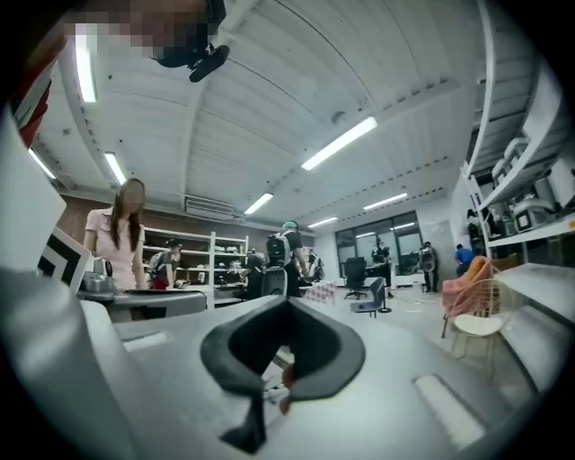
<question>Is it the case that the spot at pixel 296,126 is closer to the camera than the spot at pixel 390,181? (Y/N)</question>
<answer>Y.</answer>
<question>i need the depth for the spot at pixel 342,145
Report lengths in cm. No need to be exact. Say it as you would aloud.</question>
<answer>One hundred fifty-two centimetres.</answer>
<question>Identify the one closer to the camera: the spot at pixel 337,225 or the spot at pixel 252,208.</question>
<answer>The spot at pixel 252,208.</answer>
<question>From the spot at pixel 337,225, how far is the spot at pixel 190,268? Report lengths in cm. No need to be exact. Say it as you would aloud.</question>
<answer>Five hundred forty-seven centimetres.</answer>
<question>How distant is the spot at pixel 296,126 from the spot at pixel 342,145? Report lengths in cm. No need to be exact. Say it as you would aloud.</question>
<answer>Seventy centimetres.</answer>
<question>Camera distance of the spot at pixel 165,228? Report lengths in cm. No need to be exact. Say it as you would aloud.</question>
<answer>Three hundred seven centimetres.</answer>
